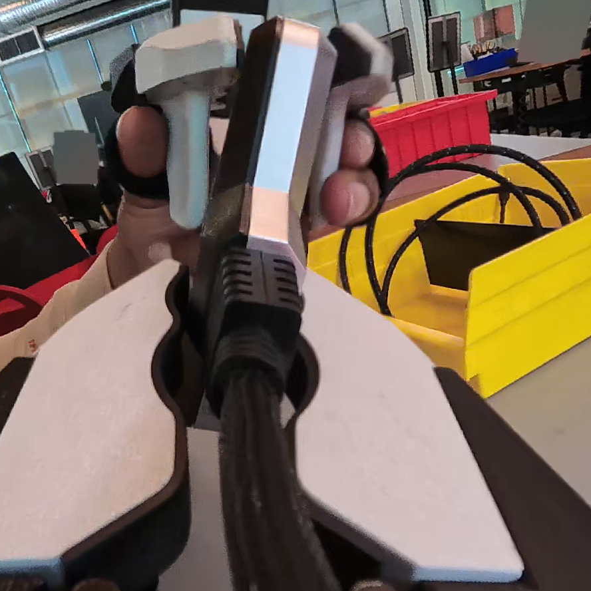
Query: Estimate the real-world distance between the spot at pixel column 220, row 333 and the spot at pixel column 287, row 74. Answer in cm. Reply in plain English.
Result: The segment joining the spot at pixel column 220, row 333 and the spot at pixel column 287, row 74 has a length of 5.5 cm.
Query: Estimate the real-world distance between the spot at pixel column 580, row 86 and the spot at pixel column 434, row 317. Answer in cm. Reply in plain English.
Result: The segment joining the spot at pixel column 580, row 86 and the spot at pixel column 434, row 317 has a length of 397.5 cm.
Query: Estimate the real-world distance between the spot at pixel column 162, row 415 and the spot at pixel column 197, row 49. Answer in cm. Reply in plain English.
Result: The segment joining the spot at pixel column 162, row 415 and the spot at pixel column 197, row 49 has a length of 9.1 cm.
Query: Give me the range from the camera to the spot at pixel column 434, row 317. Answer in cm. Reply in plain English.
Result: The depth of the spot at pixel column 434, row 317 is 54.2 cm.
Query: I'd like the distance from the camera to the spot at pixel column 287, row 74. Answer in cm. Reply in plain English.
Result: In camera coordinates, the spot at pixel column 287, row 74 has a depth of 10.8 cm.
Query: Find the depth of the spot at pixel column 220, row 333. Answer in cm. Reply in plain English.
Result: The z-distance from the camera to the spot at pixel column 220, row 333 is 8.9 cm.
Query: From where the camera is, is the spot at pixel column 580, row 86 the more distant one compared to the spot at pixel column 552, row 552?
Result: Yep
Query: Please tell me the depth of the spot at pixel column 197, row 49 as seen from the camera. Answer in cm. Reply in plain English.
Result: The spot at pixel column 197, row 49 has a depth from the camera of 12.8 cm.
